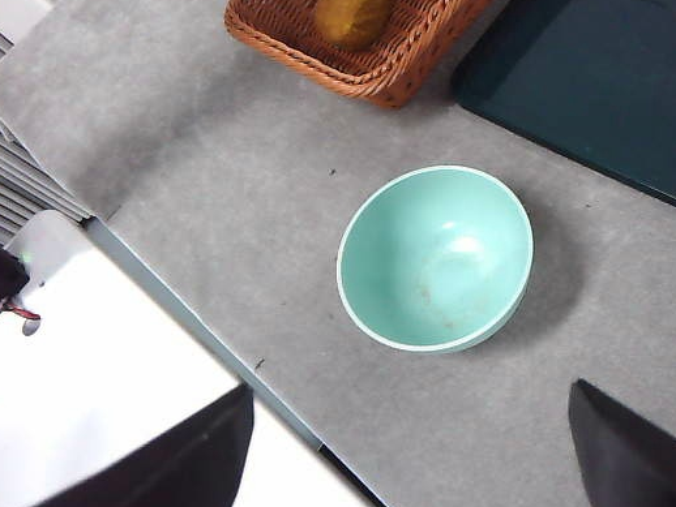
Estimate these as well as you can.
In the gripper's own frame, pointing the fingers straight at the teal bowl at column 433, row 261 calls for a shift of 15 mm to the right and 74 mm down.
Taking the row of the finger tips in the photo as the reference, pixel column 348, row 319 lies above it.
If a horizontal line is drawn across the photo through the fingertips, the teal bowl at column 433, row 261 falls above it.
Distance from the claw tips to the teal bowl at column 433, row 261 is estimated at 281 mm.
